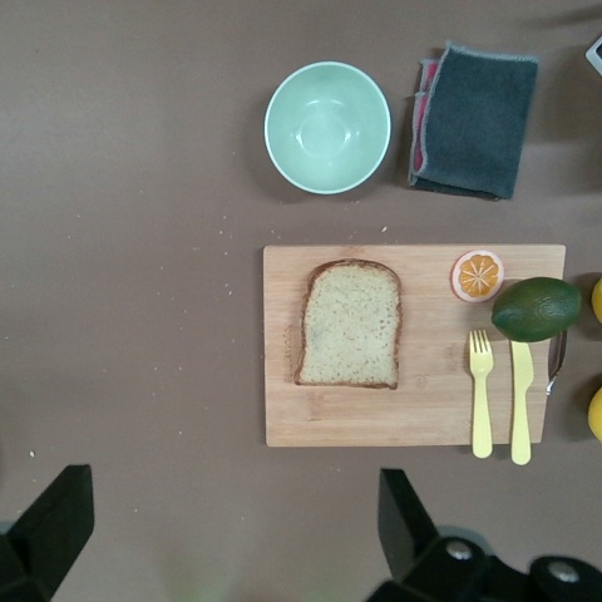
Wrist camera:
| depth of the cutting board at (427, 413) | 0.57 m |
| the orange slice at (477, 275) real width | 0.06 m |
